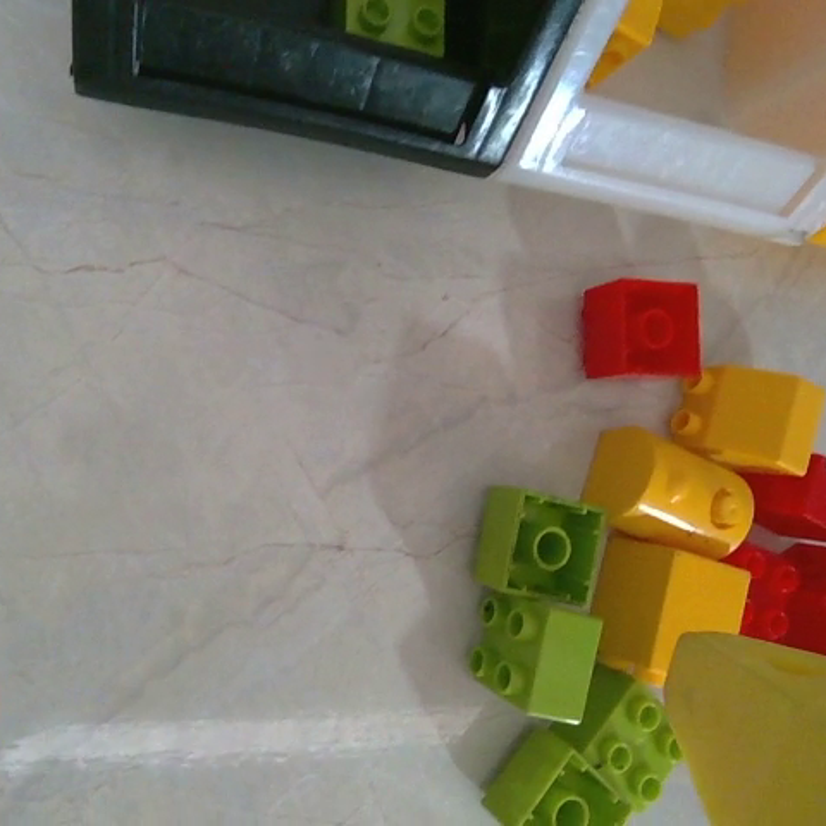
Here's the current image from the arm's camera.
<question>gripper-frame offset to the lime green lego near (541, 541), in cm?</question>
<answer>It's 7.0cm to the right, 5.9cm down and 10.8cm forward.</answer>
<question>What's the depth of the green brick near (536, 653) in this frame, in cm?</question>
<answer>Roughly 19.6cm.</answer>
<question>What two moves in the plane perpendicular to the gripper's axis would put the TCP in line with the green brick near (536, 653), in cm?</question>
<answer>The in-plane displacement from the gripper axis to the green brick near (536, 653) amounts to 6.2cm to the right and 7.6cm down.</answer>
